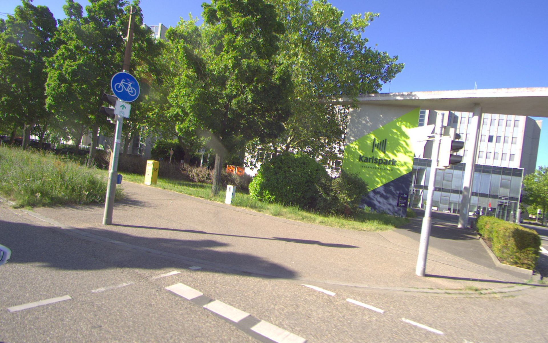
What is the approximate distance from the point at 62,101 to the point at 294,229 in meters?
17.2

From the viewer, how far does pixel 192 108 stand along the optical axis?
10965mm

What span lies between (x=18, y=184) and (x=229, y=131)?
8073 mm

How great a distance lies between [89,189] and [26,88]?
79.0 feet

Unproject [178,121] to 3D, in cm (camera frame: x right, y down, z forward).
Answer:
(-520, -300, 1513)

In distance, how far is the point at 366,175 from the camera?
21208mm

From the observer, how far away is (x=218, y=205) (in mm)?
11099

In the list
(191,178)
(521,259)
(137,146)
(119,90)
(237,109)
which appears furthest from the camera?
(137,146)

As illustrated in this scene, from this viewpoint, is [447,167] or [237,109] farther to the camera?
[237,109]

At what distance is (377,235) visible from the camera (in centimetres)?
999

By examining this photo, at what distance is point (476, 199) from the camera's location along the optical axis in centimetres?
4387

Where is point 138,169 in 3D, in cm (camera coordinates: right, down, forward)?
(-1352, -90, 2780)

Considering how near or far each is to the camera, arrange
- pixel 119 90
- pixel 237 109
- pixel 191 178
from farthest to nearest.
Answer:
pixel 191 178 → pixel 237 109 → pixel 119 90

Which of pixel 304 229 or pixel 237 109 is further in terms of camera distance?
pixel 237 109

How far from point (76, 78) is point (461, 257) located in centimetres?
2176

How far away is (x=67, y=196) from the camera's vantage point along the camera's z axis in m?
7.48

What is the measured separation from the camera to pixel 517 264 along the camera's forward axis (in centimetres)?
787

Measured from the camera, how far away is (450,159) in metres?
5.44

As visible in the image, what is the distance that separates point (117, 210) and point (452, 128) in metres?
8.41

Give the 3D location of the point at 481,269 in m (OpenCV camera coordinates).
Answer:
(5.35, 2.26, 7.31)

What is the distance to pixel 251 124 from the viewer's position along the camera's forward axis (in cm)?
1286

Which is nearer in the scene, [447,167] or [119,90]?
[447,167]

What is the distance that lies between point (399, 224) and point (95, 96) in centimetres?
1964
